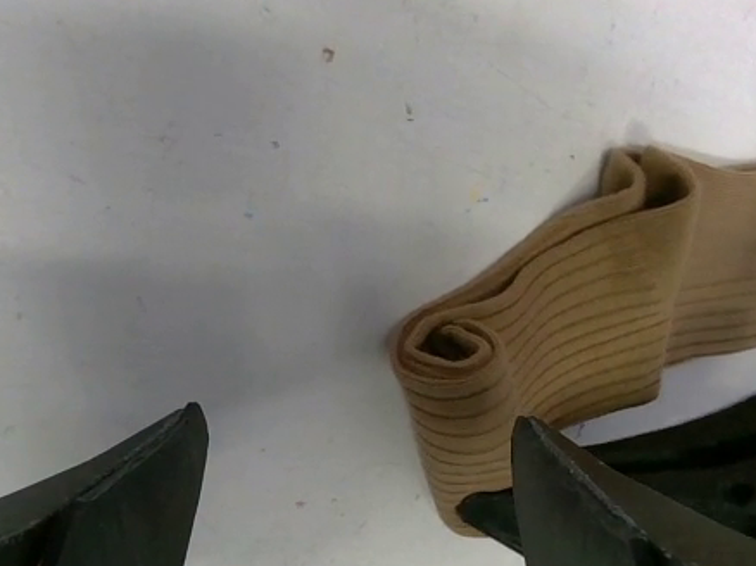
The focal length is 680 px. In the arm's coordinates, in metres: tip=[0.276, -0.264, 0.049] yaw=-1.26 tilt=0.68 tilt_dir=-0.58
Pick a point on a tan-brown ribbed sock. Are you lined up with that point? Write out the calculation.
Tan-brown ribbed sock: pixel (744, 264)
Spot straight below the gripper: (284, 356)
Error right in the picture ~ 0.182 m
Error up in the picture ~ -0.004 m
Picture right, in the arm's axes = (cos(yaw), sin(yaw)) = (cos(-1.26), sin(-1.26)) = (0.306, -0.952)
Picture up, in the arm's axes = (-sin(yaw), cos(yaw)) = (0.952, 0.306)
Move = error right * picture right + error up * picture up = 0.182 * (0.306, -0.952) + (-0.004) * (0.952, 0.306) = (0.052, -0.174) m
Target = tip + move = (0.276, -0.264) + (0.052, -0.174) = (0.328, -0.438) m
Length of the move = sqrt(0.052**2 + (-0.174)**2) = 0.182 m
Lined up (within 0.02 m)? 0.182 >= 0.02, so no
